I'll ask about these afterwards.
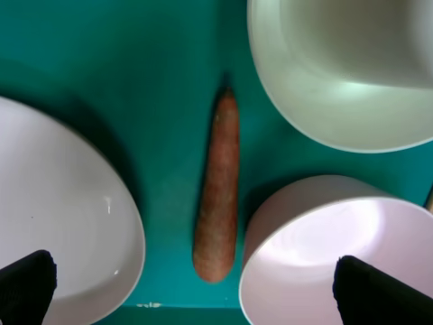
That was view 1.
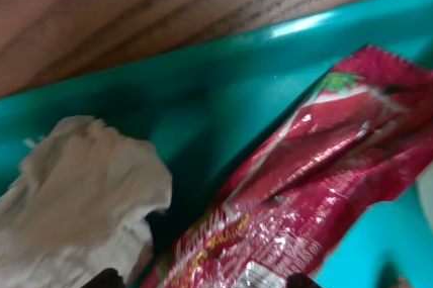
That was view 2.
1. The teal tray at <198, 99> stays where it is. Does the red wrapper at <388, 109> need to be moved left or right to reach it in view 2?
left
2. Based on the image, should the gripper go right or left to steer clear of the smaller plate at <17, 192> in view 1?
right
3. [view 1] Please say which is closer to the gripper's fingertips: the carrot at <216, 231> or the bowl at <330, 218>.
carrot
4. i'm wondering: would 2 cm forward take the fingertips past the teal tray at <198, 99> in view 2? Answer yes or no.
no
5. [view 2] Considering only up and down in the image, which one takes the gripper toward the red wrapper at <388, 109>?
up
